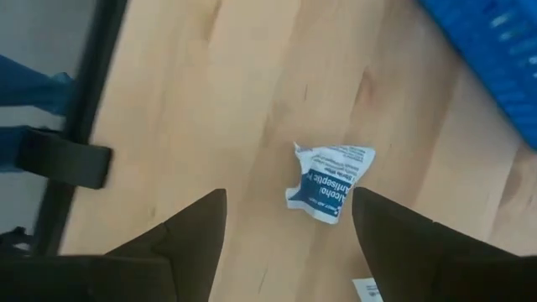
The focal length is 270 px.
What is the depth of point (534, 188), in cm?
14.9
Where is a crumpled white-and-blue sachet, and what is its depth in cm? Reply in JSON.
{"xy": [326, 182], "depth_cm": 15.1}
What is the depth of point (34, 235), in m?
0.173
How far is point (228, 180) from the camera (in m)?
0.165
